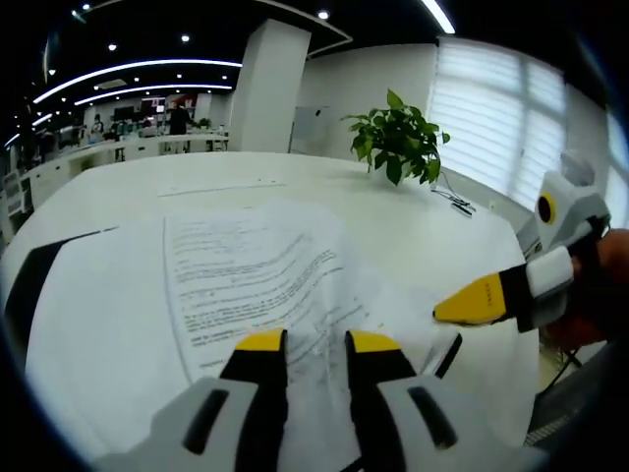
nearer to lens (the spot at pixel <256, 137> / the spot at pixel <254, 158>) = The spot at pixel <254, 158>
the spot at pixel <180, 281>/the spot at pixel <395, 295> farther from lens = The spot at pixel <395, 295>
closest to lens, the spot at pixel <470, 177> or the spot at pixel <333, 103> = The spot at pixel <470, 177>
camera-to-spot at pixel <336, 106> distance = 2.79m
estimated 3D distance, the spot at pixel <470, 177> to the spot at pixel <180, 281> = 2.39m
